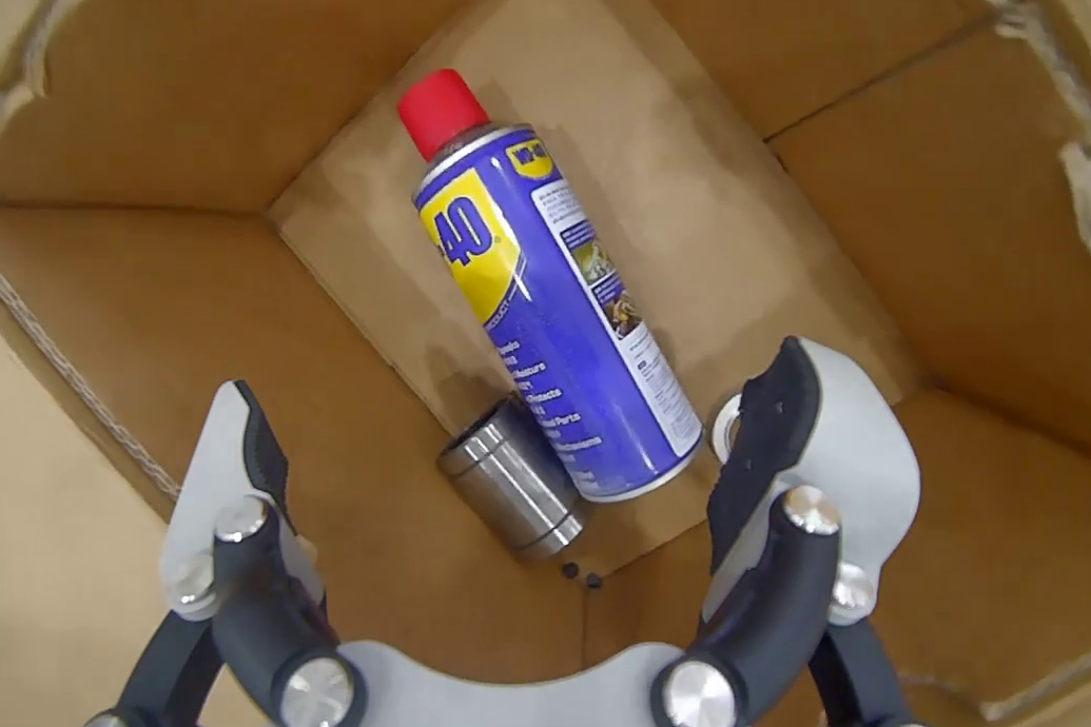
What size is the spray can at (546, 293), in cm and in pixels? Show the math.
Physical size ≈ 19.3 cm
Opposite edges: (424, 79), (657, 487)
Apparent size = √((657 - 424)² + (487 - 79)²) = 470 px
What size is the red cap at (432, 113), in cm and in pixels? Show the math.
Physical size ≈ 3.1 cm
Opposite edges: (407, 130), (470, 90)
Apparent size = √((470 - 407)² + (130 - 90)²) = 75 px
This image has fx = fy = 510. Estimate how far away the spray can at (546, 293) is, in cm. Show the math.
Depth = focal length · physical size / apparent size = 510 · 19.3 / 470 = 20.9 cm
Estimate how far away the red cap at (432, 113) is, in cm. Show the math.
Depth = focal length · physical size / apparent size = 510 · 3.1 / 75 = 21.1 cm
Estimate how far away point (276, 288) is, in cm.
24.1
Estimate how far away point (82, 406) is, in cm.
13.7
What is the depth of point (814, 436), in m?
0.08
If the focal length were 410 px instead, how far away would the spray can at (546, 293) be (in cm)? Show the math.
Depth = focal length · physical size / apparent size = 410 · 19.3 / 470 = 16.8 cm
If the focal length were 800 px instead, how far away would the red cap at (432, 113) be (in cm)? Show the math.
Depth = focal length · physical size / apparent size = 800 · 3.1 / 75 = 33.1 cm
